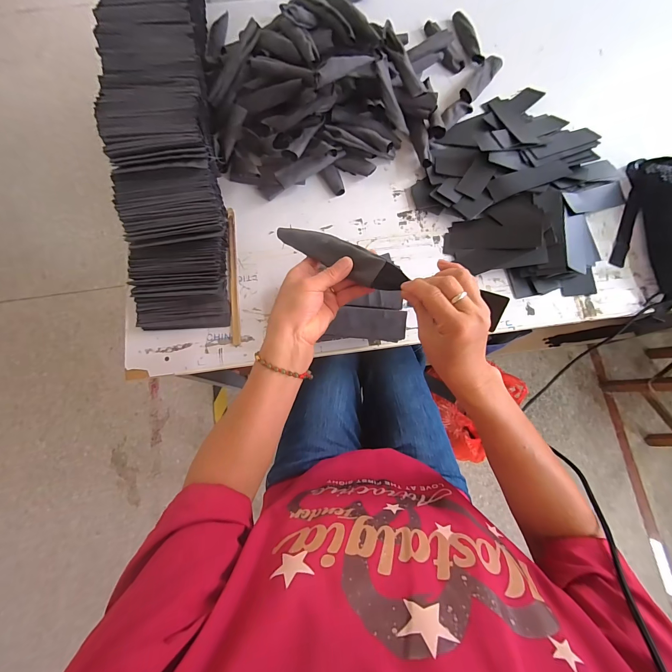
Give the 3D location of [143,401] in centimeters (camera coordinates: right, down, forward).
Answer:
(-79.0, 26.8, 128.5)

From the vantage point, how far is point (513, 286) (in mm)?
581

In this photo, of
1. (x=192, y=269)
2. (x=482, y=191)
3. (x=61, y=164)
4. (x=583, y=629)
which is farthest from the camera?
(x=61, y=164)

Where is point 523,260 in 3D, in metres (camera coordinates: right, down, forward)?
(0.341, -0.137, 0.568)

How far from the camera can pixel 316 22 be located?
55.7 cm

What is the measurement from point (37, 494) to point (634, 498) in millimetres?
2310

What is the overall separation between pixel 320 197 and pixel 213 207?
0.207 meters

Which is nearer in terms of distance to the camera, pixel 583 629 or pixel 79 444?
pixel 583 629

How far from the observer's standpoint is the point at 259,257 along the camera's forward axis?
59.4 centimetres

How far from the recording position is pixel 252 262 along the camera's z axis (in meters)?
0.591

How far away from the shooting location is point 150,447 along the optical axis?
1.251 meters

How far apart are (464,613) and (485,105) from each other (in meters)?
0.861

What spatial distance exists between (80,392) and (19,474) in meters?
0.363

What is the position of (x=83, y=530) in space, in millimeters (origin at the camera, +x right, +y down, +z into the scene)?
(-945, 729, 1172)

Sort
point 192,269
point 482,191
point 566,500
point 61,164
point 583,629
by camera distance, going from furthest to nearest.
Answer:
point 61,164, point 482,191, point 192,269, point 566,500, point 583,629

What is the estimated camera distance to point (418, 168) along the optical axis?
638 mm

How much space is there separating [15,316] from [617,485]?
259.7cm

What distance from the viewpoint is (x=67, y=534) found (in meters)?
1.154

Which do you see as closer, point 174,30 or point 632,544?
point 174,30

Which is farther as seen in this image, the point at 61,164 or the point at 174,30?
the point at 61,164

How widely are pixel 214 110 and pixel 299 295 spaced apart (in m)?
0.513

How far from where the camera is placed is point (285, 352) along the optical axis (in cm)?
34.8

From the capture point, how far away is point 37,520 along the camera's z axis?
46.73 inches
